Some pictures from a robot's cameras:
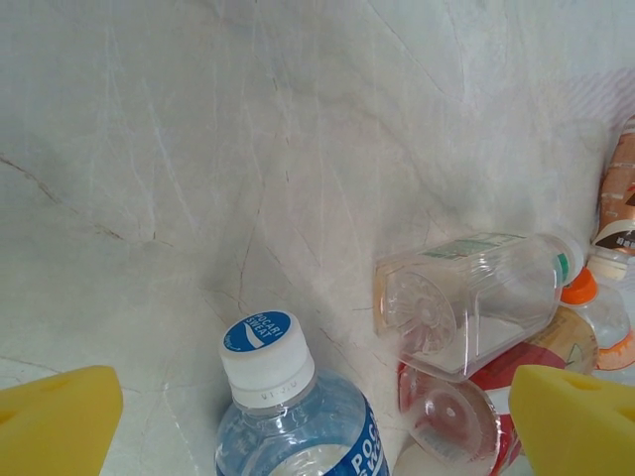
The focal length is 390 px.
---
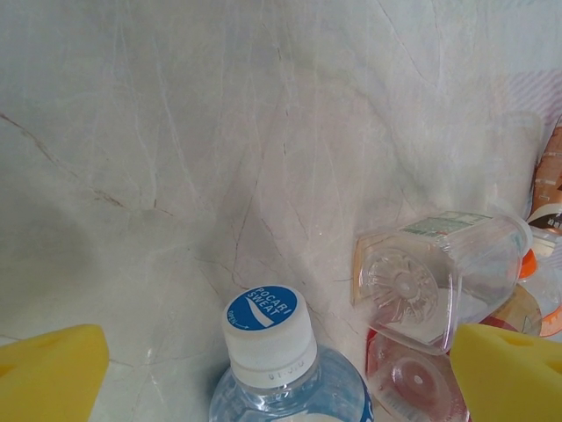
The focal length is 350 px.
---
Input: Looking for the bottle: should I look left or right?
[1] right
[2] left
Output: 1
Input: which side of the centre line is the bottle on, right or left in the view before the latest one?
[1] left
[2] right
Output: 2
